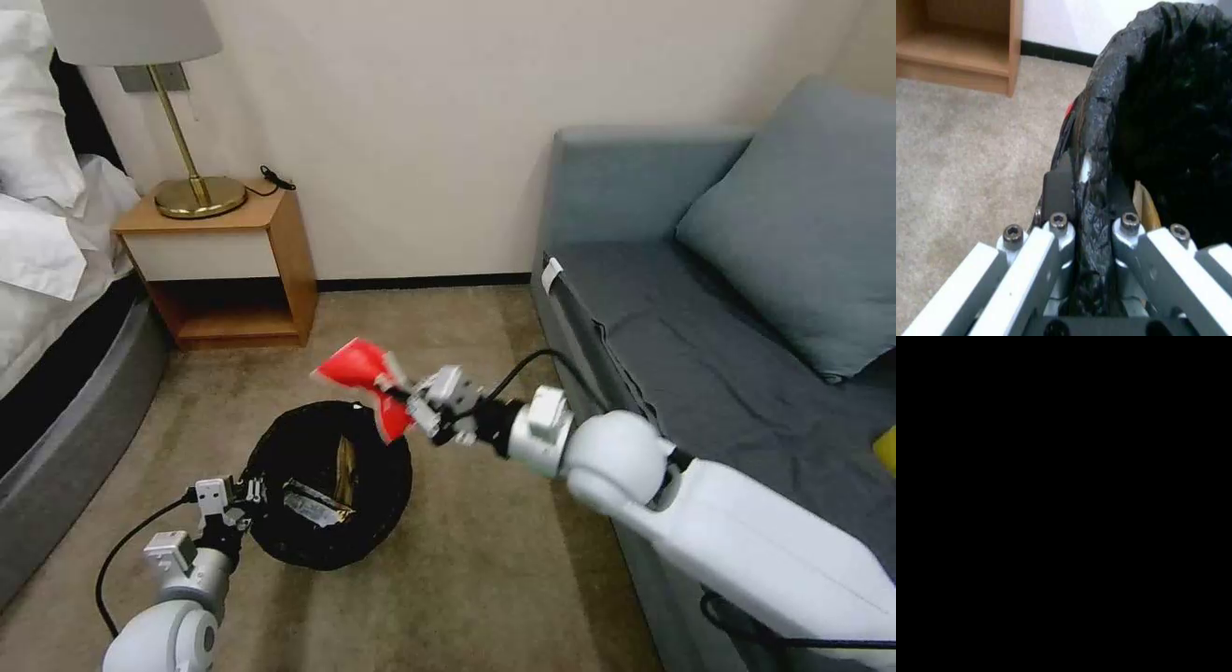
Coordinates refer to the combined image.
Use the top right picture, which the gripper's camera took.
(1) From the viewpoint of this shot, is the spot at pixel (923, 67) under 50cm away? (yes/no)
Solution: no
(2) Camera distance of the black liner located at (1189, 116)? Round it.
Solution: about 21cm
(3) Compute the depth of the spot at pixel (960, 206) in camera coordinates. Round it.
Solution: about 48cm
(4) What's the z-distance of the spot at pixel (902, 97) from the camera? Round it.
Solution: about 67cm
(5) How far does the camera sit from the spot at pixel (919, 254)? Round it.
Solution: about 40cm
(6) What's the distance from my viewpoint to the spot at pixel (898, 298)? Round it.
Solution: about 35cm
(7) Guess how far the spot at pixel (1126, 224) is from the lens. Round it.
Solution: about 9cm
